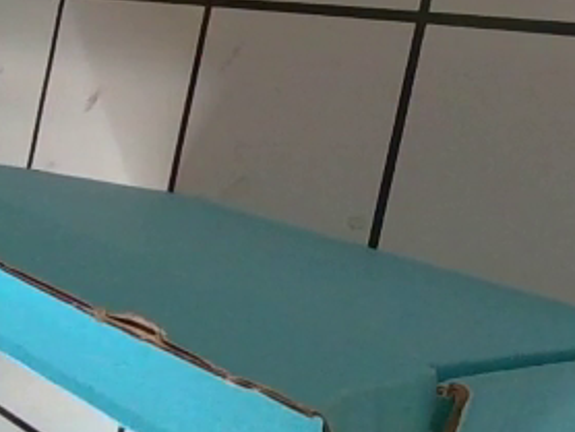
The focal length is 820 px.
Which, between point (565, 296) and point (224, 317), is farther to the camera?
point (565, 296)

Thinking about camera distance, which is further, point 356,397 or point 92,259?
point 92,259

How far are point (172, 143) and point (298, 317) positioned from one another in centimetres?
21.7

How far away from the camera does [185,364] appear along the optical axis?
11.0 cm

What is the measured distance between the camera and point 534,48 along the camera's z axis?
0.24 metres

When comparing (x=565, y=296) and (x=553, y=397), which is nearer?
(x=553, y=397)

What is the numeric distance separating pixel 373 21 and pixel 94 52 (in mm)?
150

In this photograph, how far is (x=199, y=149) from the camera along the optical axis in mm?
322

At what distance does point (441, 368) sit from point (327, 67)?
189 millimetres

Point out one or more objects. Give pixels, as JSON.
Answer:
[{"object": "box", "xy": [178, 271]}]

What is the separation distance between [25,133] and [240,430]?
1.062ft

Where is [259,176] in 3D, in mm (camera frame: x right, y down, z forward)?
(-10, -15, 301)

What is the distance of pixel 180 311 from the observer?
0.12 meters

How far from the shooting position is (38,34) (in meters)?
0.40

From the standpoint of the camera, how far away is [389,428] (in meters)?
0.10

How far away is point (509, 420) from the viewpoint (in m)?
0.12

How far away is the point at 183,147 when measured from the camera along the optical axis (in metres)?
0.33

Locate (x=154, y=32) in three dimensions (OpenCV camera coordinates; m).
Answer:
(-0.056, -0.078, 0.344)
